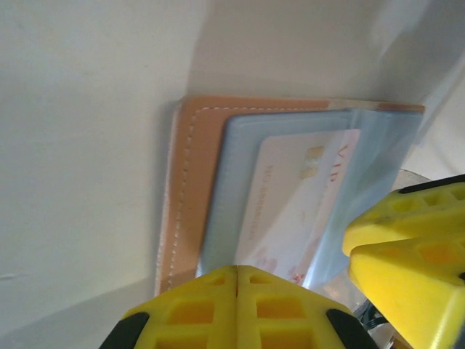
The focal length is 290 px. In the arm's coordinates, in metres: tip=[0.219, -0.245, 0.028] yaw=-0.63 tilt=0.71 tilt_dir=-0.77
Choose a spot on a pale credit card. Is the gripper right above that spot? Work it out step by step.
Pale credit card: at (301, 169)
Where the gripper would land: (223, 267)
Error right in the picture: about 0.040 m
Error up in the picture: about 0.024 m
Picture right, in the arm's axes = (cos(yaw), sin(yaw)) = (cos(-0.63), sin(-0.63)) = (0.808, -0.589)
Picture up, in the arm's axes = (-sin(yaw), cos(yaw)) = (0.589, 0.808)
Move = error right * picture right + error up * picture up = 0.040 * (0.808, -0.589) + 0.024 * (0.589, 0.808) = (0.046, -0.004) m
Target = tip + move = (0.219, -0.245) + (0.046, -0.004) = (0.265, -0.249) m
Length of the move = sqrt(0.046^2 + (-0.004)^2) = 0.046 m
Lined up (within 0.02 m)? 0.046 >= 0.02, so no
